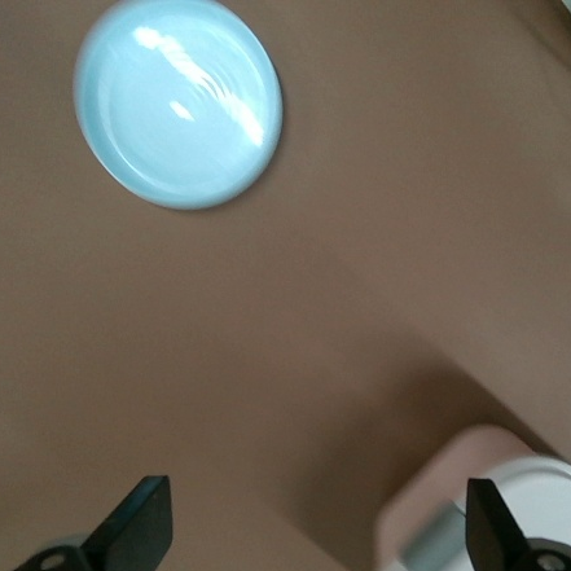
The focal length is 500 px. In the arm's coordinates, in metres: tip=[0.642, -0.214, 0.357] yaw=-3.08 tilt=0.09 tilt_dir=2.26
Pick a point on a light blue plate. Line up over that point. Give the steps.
Light blue plate: pixel (180, 102)
Where the gripper would land: (321, 321)
Gap right in the image ≈ -0.127 m
Gap up in the image ≈ 0.214 m
Image right, in the arm's axes = (cos(yaw), sin(yaw)) = (cos(-3.08), sin(-3.08)) = (-0.998, -0.062)
Image up, in the arm's axes = (-sin(yaw), cos(yaw)) = (0.062, -0.998)
Move = gap right × image right + gap up × image up = -0.127 × (-0.998, -0.062) + 0.214 × (0.062, -0.998) = (0.140, -0.206) m
Target = tip + move = (0.642, -0.214) + (0.140, -0.206) = (0.782, -0.420) m
Distance to move = √(0.140² + (-0.206)²) = 0.249 m
Lined up to begin with (within 0.02 m)? 0.249 ≥ 0.02, so no
